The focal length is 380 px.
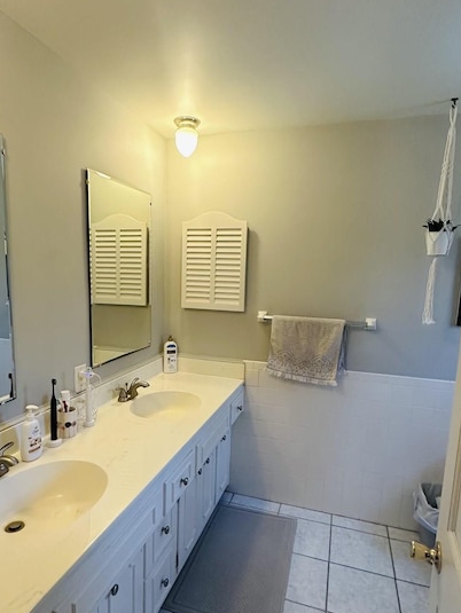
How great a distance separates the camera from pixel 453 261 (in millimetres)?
2090

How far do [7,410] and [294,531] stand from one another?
1771 mm

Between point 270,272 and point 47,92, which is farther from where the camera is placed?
point 270,272

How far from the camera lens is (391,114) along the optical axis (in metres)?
2.10

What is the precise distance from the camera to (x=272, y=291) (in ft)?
7.80

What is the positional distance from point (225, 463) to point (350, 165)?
6.22ft

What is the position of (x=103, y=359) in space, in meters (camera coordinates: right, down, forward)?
(-0.64, 0.27, 1.88)

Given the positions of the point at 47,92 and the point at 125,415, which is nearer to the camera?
the point at 47,92

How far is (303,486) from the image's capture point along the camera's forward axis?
2.42m

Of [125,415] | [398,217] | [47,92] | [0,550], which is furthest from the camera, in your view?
[398,217]

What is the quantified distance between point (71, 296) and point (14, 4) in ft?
3.33

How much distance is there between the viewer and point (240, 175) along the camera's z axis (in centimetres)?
238

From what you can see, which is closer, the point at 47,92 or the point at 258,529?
the point at 47,92

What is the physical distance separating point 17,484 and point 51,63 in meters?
1.56

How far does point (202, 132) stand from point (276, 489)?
2.32 metres

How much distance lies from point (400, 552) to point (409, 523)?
0.22 metres

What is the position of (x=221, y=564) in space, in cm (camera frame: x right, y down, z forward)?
(-5, 136, 191)

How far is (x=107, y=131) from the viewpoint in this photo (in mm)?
1861

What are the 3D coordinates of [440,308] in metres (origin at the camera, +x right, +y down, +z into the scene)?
(1.14, 0.02, 2.14)

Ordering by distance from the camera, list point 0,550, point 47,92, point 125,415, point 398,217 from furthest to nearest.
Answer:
point 398,217 > point 125,415 > point 47,92 > point 0,550

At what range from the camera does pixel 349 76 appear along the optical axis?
1.71m

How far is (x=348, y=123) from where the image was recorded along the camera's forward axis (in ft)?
7.25

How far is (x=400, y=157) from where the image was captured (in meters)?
2.15
